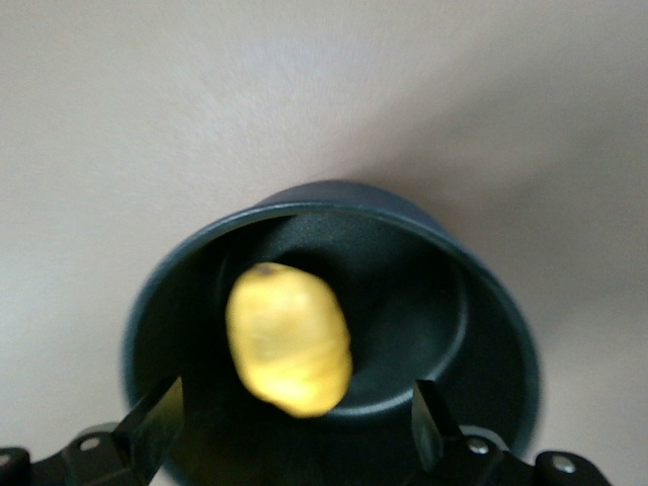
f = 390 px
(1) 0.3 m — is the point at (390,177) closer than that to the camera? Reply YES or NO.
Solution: YES
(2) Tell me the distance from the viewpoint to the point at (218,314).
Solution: 0.233 m from the camera.
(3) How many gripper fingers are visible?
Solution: Two gripper fingers are visible.
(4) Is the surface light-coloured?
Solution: Yes, it's light-coloured.
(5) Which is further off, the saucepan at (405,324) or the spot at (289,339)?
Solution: The saucepan is more distant.
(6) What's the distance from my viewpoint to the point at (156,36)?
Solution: I'd estimate 0.202 m.
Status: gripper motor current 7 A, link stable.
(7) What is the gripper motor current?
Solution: The gripper motor current is 7 A.
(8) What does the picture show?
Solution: A yellow, lemon-like object sits in a dark round pot on a pale surface, with two black gripper fingers at the bottom edge.
